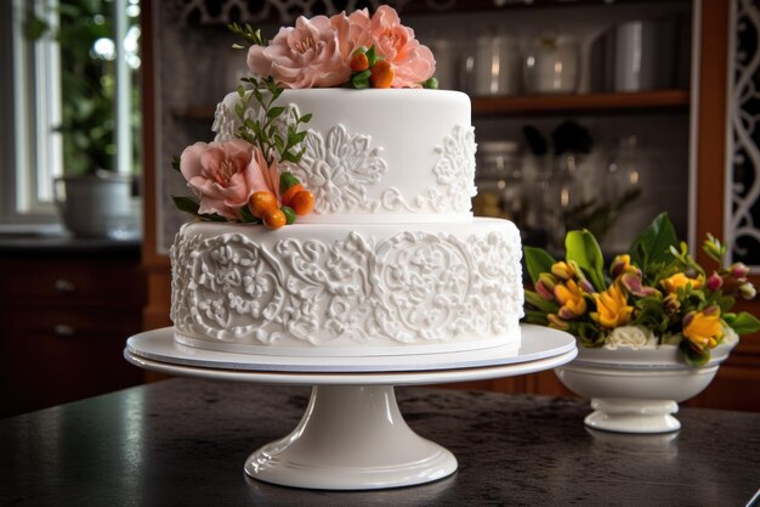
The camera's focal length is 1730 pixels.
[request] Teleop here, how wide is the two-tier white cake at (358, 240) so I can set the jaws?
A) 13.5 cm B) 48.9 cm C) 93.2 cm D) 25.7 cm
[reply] D
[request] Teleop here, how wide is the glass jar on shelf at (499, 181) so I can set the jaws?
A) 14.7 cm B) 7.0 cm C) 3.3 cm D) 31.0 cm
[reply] B
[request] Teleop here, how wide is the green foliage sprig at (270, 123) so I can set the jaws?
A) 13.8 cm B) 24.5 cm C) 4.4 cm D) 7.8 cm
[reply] C
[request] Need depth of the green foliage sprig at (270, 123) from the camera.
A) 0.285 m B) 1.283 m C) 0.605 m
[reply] B
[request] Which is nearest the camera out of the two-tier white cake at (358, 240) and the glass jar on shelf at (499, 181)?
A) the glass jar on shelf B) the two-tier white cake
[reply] B
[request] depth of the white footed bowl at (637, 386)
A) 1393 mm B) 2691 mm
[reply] A
